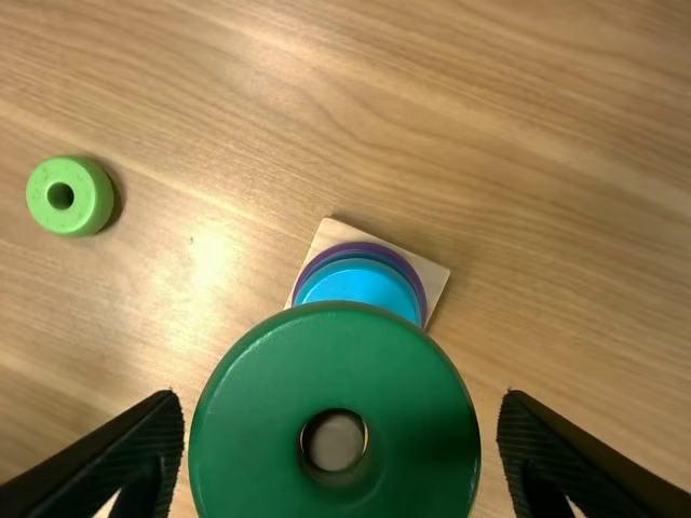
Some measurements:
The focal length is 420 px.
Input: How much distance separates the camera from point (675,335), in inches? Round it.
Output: 10
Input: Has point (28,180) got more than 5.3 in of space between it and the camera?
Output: yes
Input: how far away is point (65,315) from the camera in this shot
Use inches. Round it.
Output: 11
